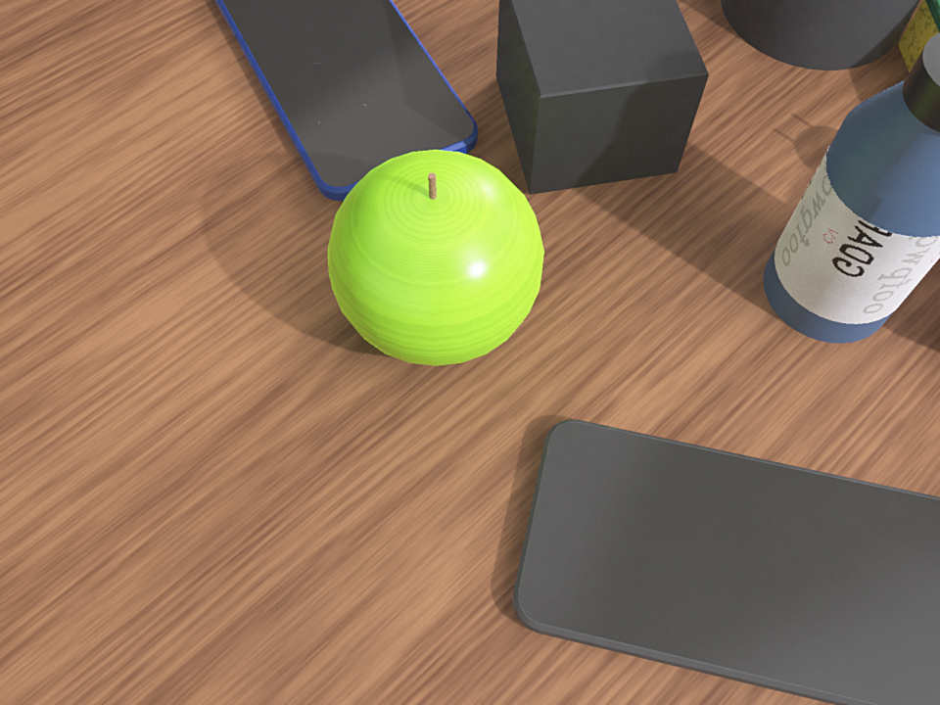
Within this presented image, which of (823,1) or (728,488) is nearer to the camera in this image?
(728,488)

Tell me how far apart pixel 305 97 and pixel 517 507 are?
20.4 cm

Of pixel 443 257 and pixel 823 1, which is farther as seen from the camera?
pixel 823 1

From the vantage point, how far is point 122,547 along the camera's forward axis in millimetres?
295

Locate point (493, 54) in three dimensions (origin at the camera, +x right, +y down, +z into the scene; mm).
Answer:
(11, -139, 407)

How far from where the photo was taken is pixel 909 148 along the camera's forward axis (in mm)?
257

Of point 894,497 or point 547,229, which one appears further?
point 547,229

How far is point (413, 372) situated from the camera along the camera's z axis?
0.327 meters

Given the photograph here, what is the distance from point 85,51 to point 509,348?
0.820 ft

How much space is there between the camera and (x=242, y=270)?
1.143 ft

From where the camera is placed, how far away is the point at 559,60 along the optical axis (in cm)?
32.6

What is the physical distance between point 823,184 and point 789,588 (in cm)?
13.3

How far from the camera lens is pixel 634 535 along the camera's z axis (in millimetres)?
289

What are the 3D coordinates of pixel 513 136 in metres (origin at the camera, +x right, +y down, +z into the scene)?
(0.019, -0.094, 0.380)

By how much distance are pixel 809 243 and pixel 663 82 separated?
8.0 centimetres

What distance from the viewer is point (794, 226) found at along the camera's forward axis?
0.314 metres

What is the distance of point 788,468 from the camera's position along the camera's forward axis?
301mm
